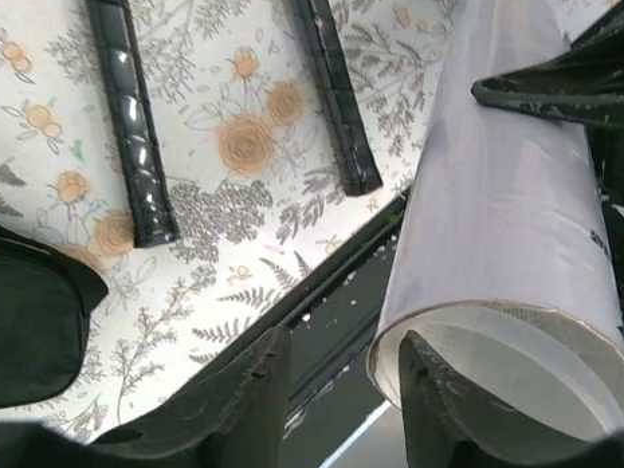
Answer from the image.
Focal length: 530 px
What's the distance to the spot at pixel (x=8, y=360) from the camera position? Roughly is fine.
=> 323 millimeters
Is the spot at pixel (x=117, y=179) more in the foreground than the spot at pixel (x=389, y=207)? Answer yes or no.
=> Yes
Say which is more distant from the camera: the spot at pixel (x=142, y=181) or the spot at pixel (x=372, y=78).
=> The spot at pixel (x=372, y=78)
distance from camera to the spot at pixel (x=265, y=114)? Roughly is fine.
=> 381 millimeters
Please estimate how far the spot at pixel (x=372, y=78) lies from the spot at pixel (x=142, y=181). Roughly is fine.
=> 191 millimeters
